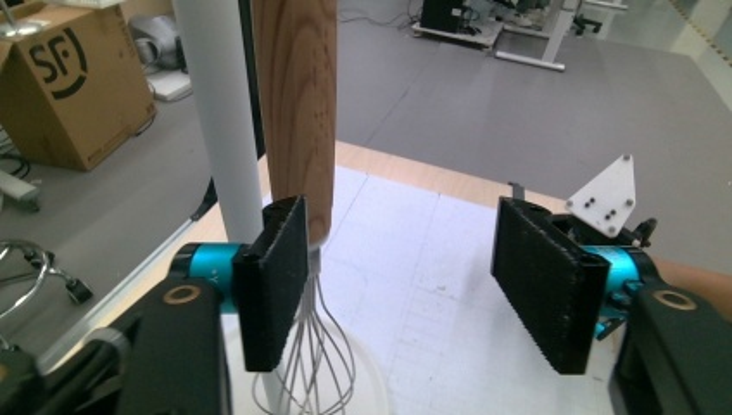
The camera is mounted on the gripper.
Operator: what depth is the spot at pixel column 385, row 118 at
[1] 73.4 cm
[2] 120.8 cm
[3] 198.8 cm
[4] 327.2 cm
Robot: [3] 198.8 cm
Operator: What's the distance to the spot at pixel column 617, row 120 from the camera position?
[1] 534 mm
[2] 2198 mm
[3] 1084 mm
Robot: [2] 2198 mm
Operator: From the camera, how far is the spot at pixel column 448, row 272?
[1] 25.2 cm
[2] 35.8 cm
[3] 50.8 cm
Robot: [3] 50.8 cm
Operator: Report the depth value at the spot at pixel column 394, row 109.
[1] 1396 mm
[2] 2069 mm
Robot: [2] 2069 mm
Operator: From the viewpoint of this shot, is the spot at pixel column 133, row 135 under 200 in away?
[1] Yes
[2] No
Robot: [1] Yes
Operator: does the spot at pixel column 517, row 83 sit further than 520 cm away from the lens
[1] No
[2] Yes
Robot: [1] No
